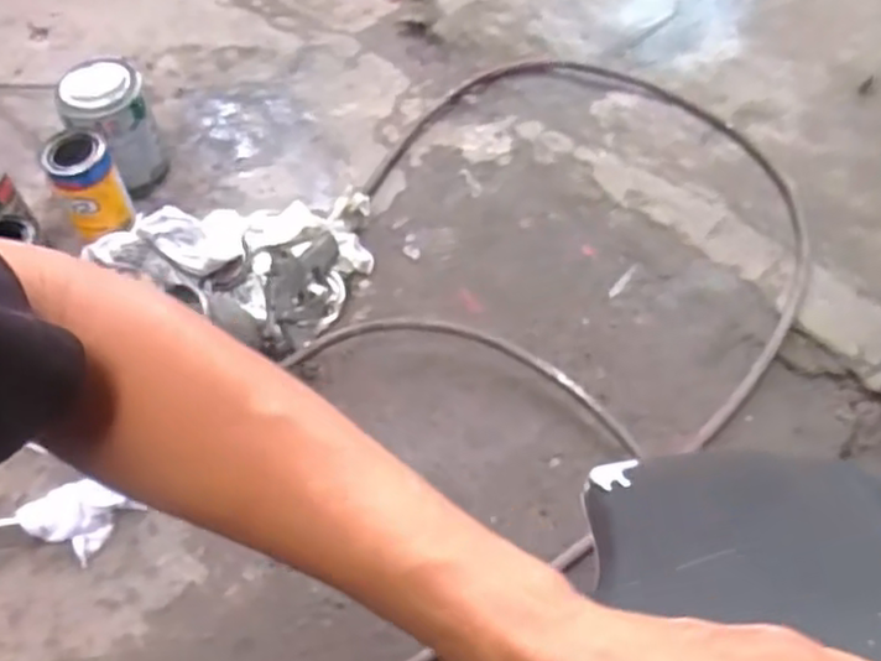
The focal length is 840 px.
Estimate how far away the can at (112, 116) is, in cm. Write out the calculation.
Edges: (67, 72), (166, 175)
Physical span ≈ 17.5 cm
Span in the image = sqrt((166 - 67)^2 + (175 - 72)^2) = 143 px
Depth = focal length * physical span / span in the image = 840 * 17.5 / 143 = 102.8 cm
